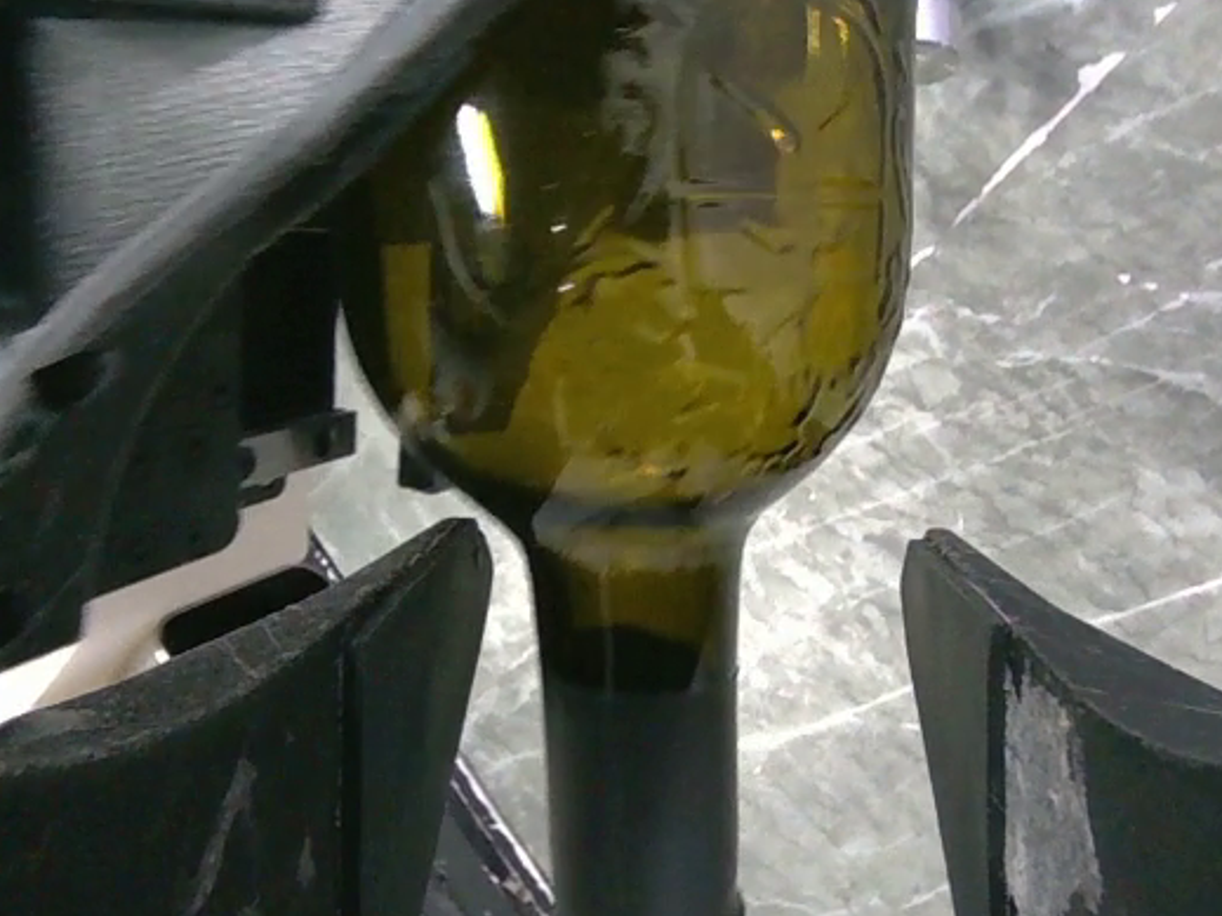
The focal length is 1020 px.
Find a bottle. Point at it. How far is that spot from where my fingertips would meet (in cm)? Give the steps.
Where the fingertips would meet: at (696, 545), depth ≈ 14.9 cm
Bottle: at (625, 274), depth ≈ 10.8 cm
Forward = object depth - fingertip depth = 10.8 - 14.9 = -4.1 cm
Right of the fingertips ≈ -0.6 cm
Down from the fingertips ≈ -3.4 cm
Straight-line distance = √(forward² + right² + down²) = √((-4.1)² + (-0.6)² + (-3.4)²) = 5.4 cm
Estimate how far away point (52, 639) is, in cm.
12.5
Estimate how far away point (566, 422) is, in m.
0.113
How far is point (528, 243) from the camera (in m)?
0.107
